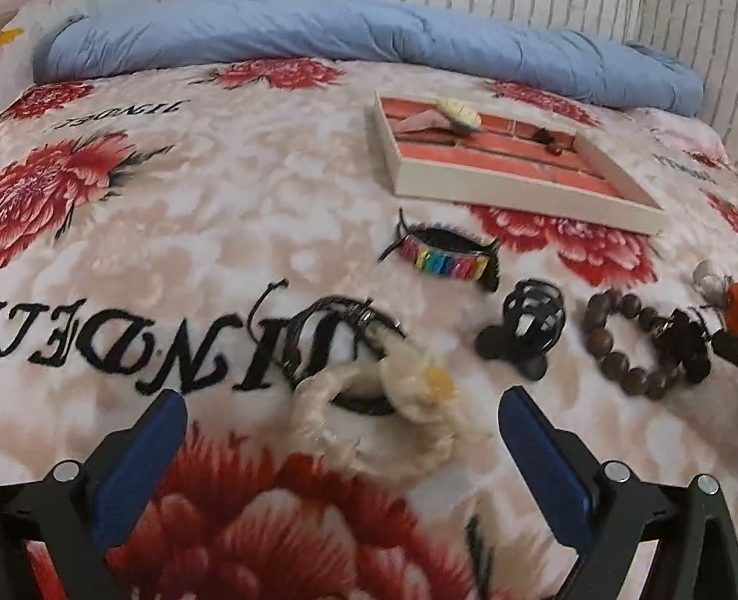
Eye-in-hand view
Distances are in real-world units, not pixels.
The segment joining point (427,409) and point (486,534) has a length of 0.064 metres.
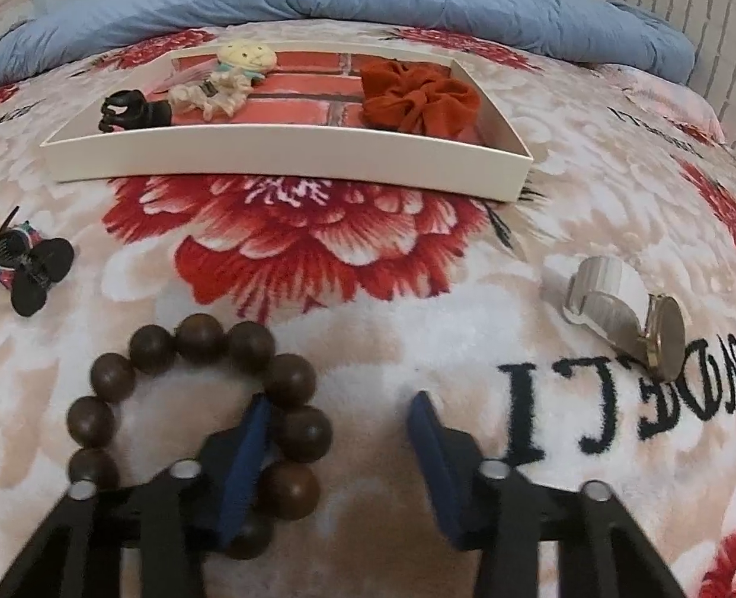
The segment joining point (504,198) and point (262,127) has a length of 0.149 metres.
